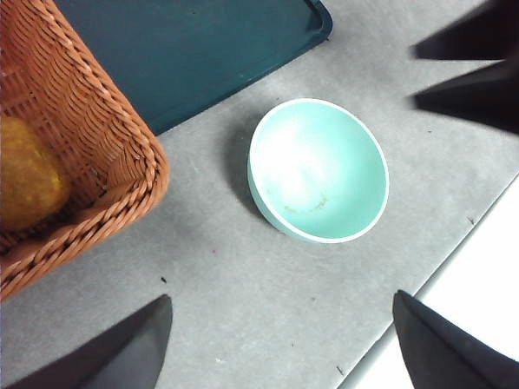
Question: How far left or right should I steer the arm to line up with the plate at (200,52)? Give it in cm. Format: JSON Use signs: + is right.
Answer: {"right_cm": -7.6}

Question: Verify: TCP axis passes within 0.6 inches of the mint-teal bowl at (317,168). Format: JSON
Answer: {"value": false}

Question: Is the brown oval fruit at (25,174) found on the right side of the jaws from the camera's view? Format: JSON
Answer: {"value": false}

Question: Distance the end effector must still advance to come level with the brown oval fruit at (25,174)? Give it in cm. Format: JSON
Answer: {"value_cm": 11.8}

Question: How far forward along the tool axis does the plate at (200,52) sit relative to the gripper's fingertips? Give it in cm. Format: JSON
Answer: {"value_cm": 27.9}

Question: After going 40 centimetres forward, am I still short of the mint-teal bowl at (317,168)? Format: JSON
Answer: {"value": false}

